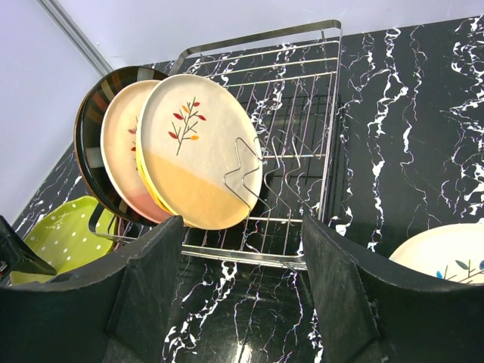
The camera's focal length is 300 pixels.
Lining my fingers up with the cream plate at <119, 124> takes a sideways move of 15 cm left.
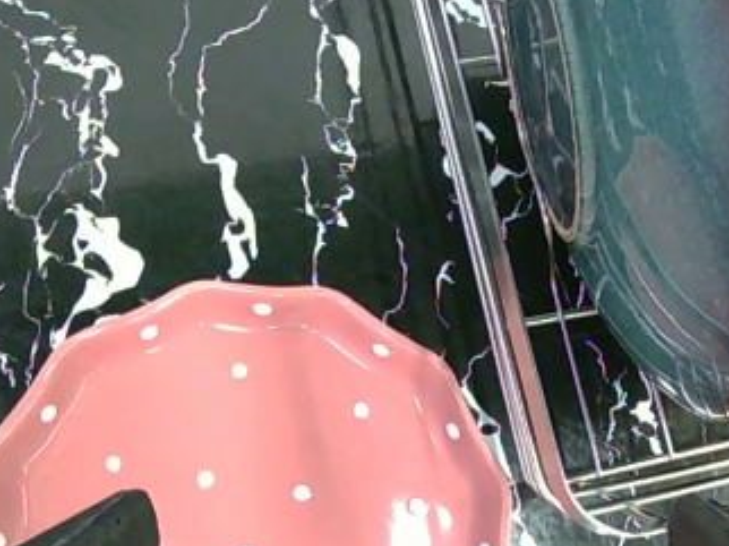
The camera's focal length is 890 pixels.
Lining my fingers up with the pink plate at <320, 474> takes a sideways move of 4 cm left.
